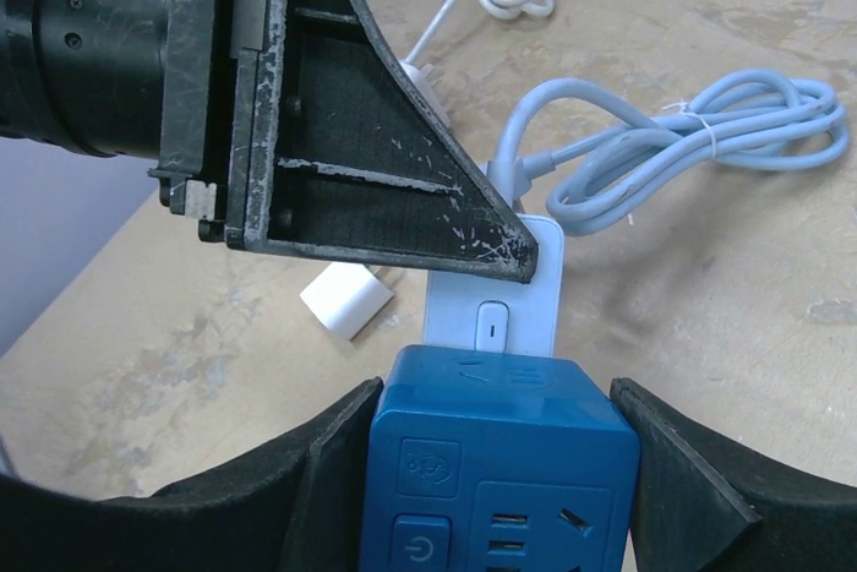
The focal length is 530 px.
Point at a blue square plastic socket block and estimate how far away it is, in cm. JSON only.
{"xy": [506, 450], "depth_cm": 11.0}
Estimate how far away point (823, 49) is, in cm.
31.6
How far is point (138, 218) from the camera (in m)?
0.483
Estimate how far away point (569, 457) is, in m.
0.112
